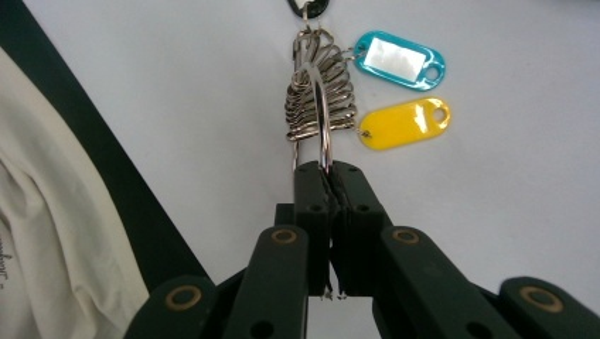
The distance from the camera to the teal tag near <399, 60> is 0.160 metres.
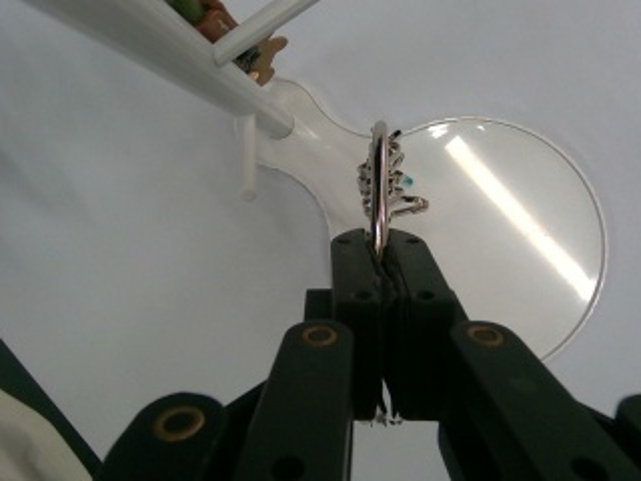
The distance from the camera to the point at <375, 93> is 0.281 metres.
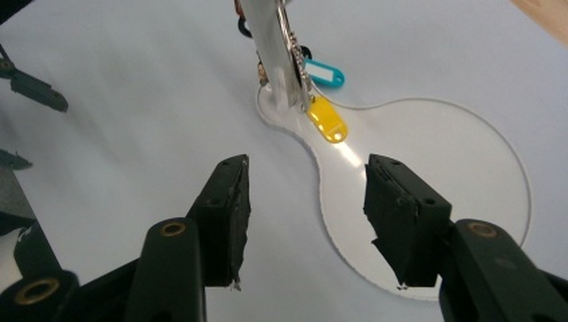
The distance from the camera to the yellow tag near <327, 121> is 0.270 metres.
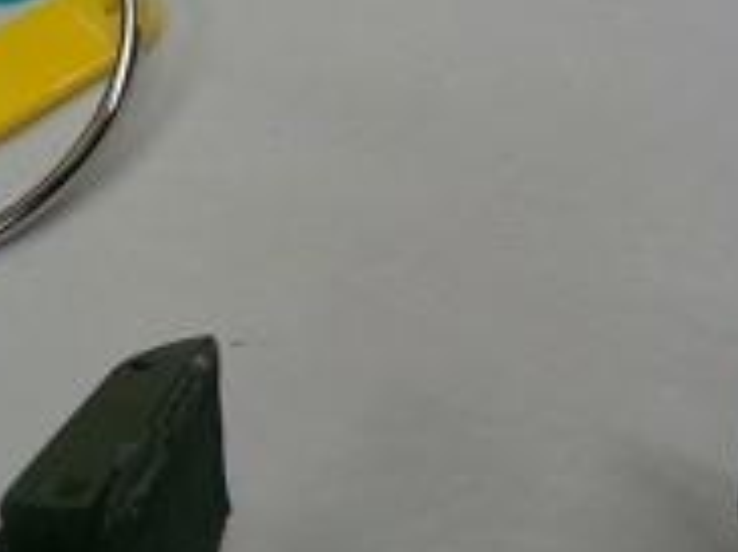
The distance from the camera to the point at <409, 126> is 0.152 metres.
